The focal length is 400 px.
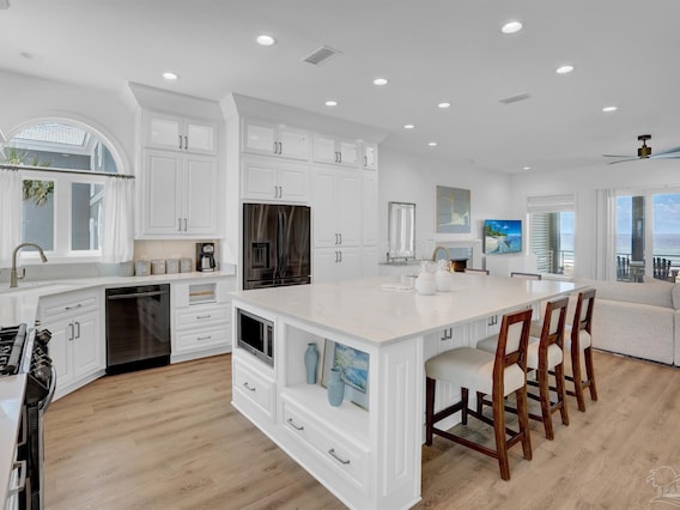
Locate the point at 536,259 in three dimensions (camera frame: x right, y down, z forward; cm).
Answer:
(429, 9, 868)

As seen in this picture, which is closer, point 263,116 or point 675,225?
point 263,116

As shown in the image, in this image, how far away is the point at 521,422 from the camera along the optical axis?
237 cm

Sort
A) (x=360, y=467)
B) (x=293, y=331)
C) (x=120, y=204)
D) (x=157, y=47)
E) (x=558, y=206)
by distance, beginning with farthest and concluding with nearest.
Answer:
1. (x=558, y=206)
2. (x=120, y=204)
3. (x=157, y=47)
4. (x=293, y=331)
5. (x=360, y=467)

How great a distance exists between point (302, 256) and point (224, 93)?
1962mm

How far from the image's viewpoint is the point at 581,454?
247 cm

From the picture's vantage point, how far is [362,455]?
6.13 feet

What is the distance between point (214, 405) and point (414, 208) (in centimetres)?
486

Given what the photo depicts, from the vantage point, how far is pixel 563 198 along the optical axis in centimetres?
829

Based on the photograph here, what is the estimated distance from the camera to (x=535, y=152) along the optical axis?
676 centimetres

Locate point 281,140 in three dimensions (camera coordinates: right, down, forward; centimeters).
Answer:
(-68, -134, 462)

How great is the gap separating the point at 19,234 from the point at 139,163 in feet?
4.14

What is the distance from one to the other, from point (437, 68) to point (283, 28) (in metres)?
1.42

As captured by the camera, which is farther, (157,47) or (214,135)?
(214,135)

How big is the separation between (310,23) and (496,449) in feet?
9.89

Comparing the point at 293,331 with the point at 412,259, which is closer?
the point at 293,331

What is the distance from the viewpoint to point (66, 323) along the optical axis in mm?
3255

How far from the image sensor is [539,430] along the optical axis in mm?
2784

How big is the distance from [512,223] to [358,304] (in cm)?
720

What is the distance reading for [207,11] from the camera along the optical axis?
2.57m

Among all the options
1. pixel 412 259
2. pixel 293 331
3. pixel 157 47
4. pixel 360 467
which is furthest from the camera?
pixel 412 259

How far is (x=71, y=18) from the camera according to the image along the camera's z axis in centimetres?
266

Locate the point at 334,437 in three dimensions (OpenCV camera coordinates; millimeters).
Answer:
(-29, 938, 2031)
